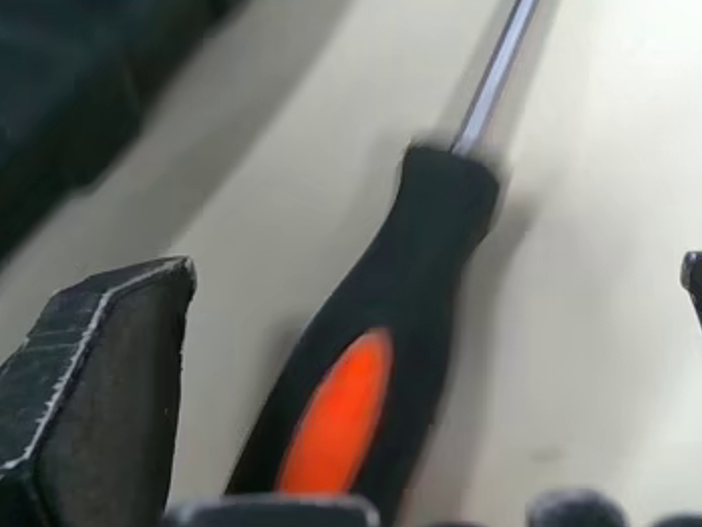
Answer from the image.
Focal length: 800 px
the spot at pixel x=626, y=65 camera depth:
0.17 m
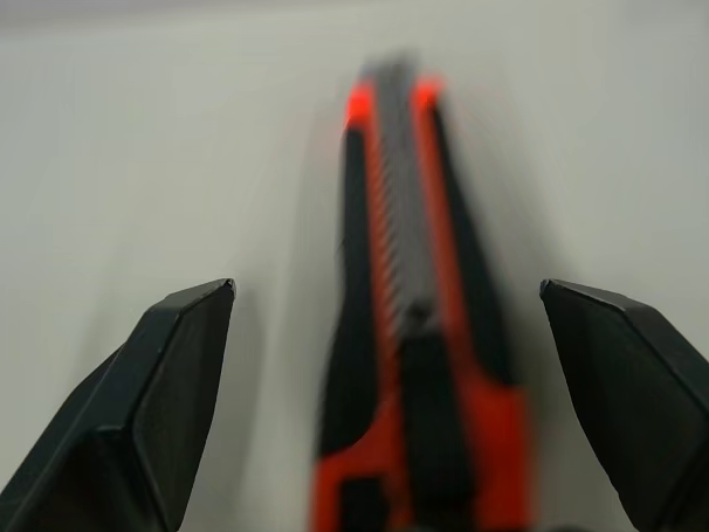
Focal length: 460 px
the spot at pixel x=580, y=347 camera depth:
0.08 m
